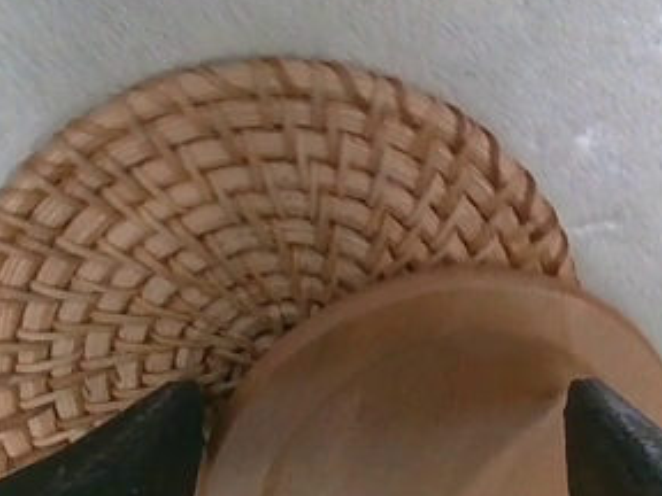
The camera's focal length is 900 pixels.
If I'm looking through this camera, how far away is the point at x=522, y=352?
The point at x=522, y=352 sits about 151 millimetres away.
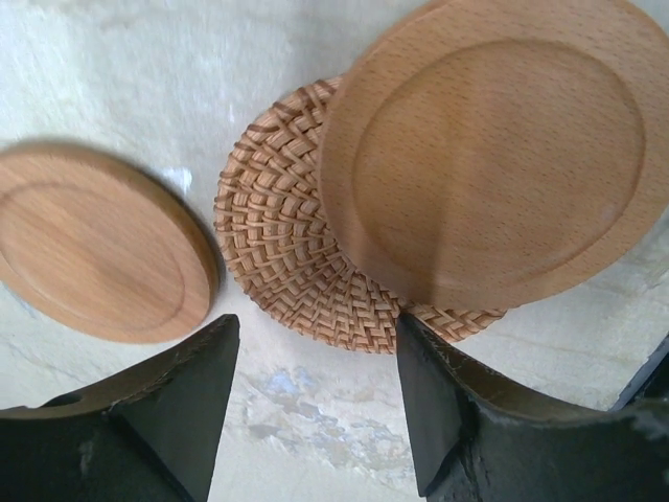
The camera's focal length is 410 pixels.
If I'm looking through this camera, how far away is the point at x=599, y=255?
The point at x=599, y=255 sits about 116 millimetres away.
